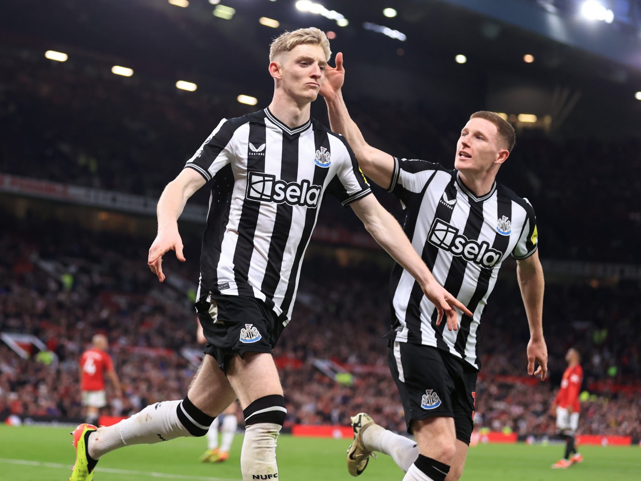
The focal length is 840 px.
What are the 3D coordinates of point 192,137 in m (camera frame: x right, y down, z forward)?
(-5.06, -4.08, 33.24)

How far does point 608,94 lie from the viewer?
118 ft

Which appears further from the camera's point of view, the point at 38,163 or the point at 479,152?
the point at 38,163

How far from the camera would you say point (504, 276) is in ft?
128

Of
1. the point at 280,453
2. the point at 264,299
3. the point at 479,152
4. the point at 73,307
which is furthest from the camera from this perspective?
the point at 73,307

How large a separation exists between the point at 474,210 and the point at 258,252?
1.64 metres

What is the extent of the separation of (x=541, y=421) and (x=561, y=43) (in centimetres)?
1266

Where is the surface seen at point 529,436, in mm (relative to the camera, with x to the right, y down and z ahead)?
(6466, 6081, 26128)

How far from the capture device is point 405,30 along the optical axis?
3151cm

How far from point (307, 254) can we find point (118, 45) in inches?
460

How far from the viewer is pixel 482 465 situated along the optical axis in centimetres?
1413

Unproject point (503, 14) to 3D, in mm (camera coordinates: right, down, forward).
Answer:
(5642, -6952, 25950)

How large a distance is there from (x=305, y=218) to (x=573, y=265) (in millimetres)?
34970

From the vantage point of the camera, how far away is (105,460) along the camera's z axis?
11034 millimetres

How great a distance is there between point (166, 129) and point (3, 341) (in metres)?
12.4

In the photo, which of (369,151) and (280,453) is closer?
(369,151)

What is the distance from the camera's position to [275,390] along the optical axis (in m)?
4.28

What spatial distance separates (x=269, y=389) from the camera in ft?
14.0

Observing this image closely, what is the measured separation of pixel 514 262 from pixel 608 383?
8.12 metres

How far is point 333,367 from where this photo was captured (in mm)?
29176

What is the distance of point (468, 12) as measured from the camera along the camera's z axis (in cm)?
2638

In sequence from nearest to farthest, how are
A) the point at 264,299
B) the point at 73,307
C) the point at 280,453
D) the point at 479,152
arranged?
the point at 264,299 < the point at 479,152 < the point at 280,453 < the point at 73,307

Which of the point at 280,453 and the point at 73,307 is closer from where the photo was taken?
the point at 280,453
